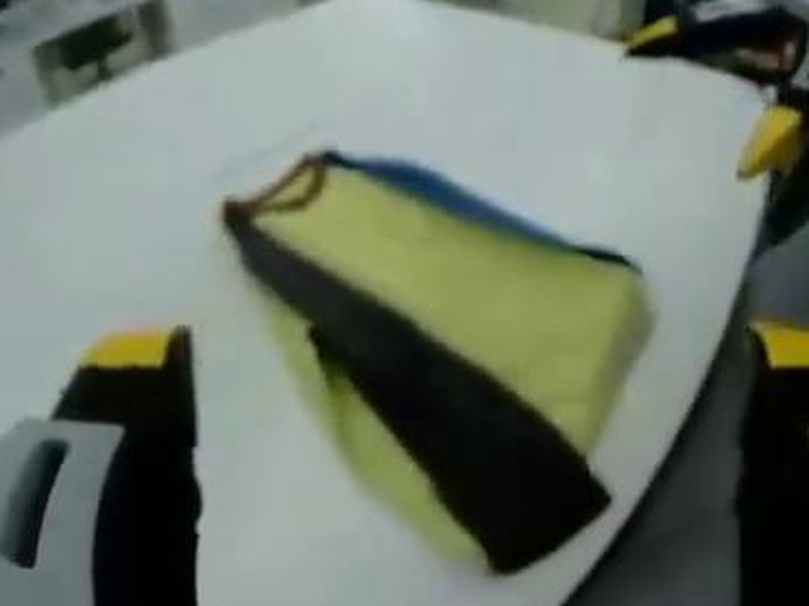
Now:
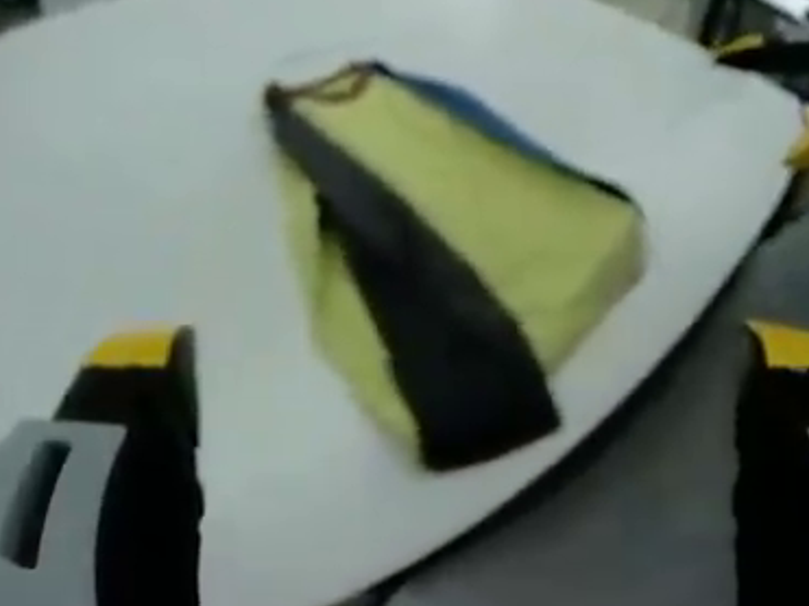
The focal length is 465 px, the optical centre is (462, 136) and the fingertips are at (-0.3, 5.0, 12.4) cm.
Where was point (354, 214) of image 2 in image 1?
[352, 342]
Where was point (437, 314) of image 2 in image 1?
[464, 431]
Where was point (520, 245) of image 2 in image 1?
[525, 334]
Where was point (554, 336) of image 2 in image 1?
[583, 420]
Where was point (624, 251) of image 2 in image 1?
[629, 316]
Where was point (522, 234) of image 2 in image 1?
[524, 322]
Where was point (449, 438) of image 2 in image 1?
[509, 545]
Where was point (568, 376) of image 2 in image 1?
[605, 452]
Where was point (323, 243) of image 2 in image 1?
[329, 377]
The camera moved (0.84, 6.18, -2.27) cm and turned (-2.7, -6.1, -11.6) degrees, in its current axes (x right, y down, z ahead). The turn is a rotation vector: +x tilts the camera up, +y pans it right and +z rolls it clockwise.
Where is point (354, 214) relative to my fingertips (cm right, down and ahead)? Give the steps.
Same point in image 1: (352, 342)
Lens distortion: too large to triangulate
Depth by eye ≈ 35.2 cm
Right of the camera ≈ -8.4 cm
Down from the camera ≈ 6.1 cm
Offset = (right, down, depth) - fingertips = (-8.4, 6.1, 35.2) - (-0.3, 5.0, 12.4) = (-8.1, 1.1, 22.8) cm
Would closing now pinch that exact spot? no
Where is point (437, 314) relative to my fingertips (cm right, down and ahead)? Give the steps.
Same point in image 1: (464, 431)
Lens distortion: too large to triangulate
Depth by eye ≈ 28.8 cm
Right of the camera ≈ -1.6 cm
Down from the camera ≈ 11.7 cm
Offset = (right, down, depth) - fingertips = (-1.6, 11.7, 28.8) - (-0.3, 5.0, 12.4) = (-1.3, 6.7, 16.4) cm
Would closing now pinch that exact spot? no
